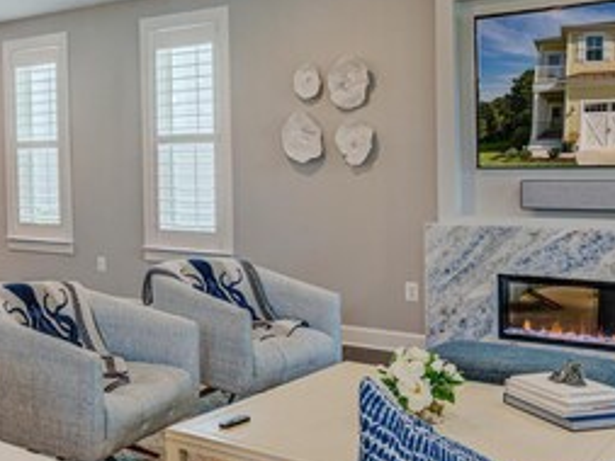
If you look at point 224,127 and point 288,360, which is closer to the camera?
point 288,360

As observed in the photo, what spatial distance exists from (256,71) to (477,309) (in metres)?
2.29

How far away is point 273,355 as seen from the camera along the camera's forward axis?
12.8ft

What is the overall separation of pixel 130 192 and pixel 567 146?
3.37 m

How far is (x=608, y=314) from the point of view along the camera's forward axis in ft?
16.8

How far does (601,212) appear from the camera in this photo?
5.10m

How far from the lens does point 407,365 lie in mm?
2607

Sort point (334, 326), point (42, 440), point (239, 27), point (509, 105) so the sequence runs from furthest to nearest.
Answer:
point (239, 27)
point (509, 105)
point (334, 326)
point (42, 440)

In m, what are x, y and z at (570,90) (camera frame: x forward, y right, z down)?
(5.15, 1.40, -0.77)

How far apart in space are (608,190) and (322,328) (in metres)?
1.79

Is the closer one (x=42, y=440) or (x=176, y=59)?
(x=42, y=440)

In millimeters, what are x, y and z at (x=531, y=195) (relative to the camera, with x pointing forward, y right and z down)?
(5267, 1224, -202)

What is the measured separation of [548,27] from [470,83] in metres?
0.52

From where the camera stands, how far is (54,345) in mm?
2960

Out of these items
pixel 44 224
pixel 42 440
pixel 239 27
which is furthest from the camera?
pixel 44 224

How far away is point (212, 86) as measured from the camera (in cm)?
652

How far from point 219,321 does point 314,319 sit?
0.71m

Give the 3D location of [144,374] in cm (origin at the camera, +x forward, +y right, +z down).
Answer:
(333, -64, 57)

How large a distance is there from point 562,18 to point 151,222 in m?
3.33

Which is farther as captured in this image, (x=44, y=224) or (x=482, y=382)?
(x=44, y=224)

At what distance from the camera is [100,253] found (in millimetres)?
7192

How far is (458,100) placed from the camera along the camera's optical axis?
5.44 m

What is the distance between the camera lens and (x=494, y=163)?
17.6 feet
